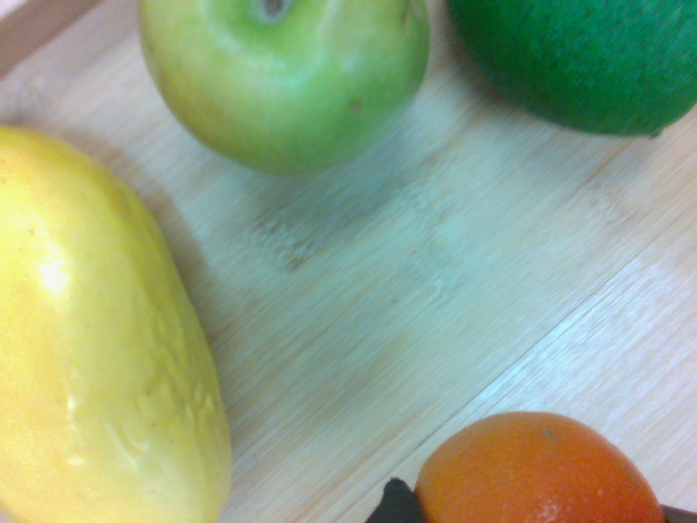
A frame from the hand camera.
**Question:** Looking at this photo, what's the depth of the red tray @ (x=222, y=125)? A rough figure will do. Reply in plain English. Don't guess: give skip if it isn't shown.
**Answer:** skip

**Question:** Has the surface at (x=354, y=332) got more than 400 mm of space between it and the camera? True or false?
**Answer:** False.

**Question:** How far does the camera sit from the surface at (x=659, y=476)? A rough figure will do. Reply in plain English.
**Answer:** 225 mm from the camera.

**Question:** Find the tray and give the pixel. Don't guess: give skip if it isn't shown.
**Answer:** (x=436, y=272)

